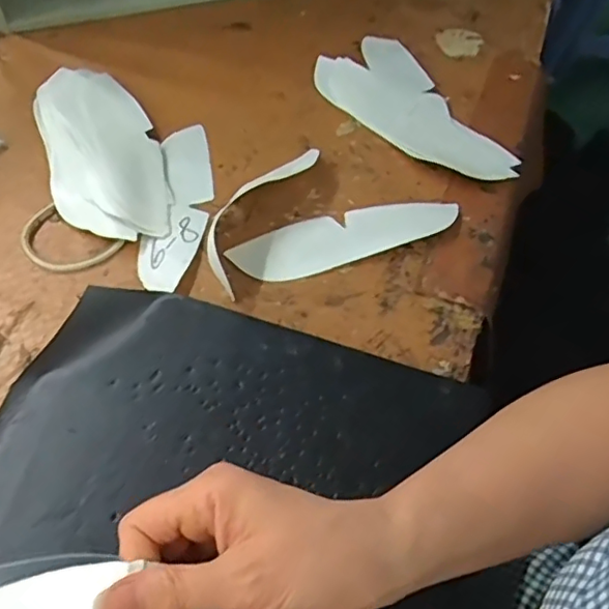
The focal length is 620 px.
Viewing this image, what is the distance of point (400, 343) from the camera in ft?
1.56

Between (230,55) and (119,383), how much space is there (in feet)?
1.34

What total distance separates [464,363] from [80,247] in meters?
0.33

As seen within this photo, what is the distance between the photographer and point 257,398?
431 mm

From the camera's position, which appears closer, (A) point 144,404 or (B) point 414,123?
(A) point 144,404

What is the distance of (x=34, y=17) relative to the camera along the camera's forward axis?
0.67m

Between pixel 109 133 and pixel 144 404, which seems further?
pixel 109 133

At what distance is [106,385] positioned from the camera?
430mm

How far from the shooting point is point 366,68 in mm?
632

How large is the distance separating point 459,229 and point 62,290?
33.5cm

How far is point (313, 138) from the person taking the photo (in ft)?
1.96

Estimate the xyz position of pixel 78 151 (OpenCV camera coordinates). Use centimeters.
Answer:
(-20.2, -13.6, 55.0)

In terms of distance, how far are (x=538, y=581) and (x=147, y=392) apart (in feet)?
0.96

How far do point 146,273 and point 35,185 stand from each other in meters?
0.15

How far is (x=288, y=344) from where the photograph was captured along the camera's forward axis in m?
0.45

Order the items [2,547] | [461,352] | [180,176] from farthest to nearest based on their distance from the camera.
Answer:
1. [180,176]
2. [461,352]
3. [2,547]

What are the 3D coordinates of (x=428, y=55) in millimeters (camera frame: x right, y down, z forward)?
(135, -272, 678)

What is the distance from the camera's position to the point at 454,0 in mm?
704

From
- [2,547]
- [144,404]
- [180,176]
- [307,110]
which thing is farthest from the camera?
[307,110]

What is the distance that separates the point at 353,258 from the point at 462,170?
128 mm

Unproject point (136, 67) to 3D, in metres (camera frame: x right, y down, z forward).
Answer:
(-0.180, -0.254, 0.663)

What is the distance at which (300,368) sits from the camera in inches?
17.30
